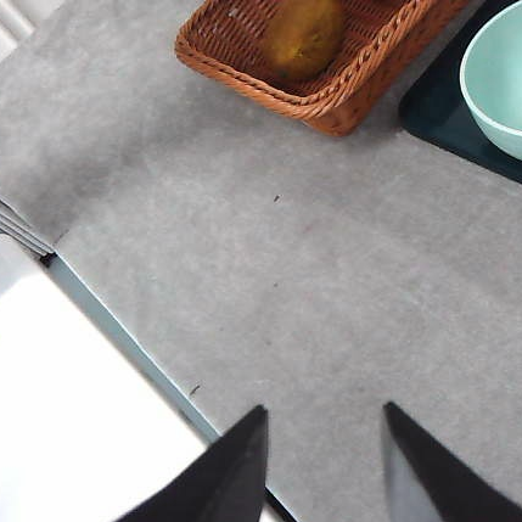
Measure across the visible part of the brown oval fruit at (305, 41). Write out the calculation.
Actual size ≈ 6.1 cm
Edges: (263, 41), (341, 41)
Size in the image = 341 - 263 = 78 px
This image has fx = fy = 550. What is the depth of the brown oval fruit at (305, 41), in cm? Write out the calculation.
Distance = focal length * actual size / size in the image = 550 * 6.1 / 78 = 43.0 cm
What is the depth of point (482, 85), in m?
0.353
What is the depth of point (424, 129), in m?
0.402
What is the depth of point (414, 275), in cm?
35.5
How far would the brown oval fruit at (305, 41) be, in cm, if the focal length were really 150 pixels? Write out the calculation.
Distance = focal length * actual size / size in the image = 150 * 6.1 / 78 = 11.7 cm
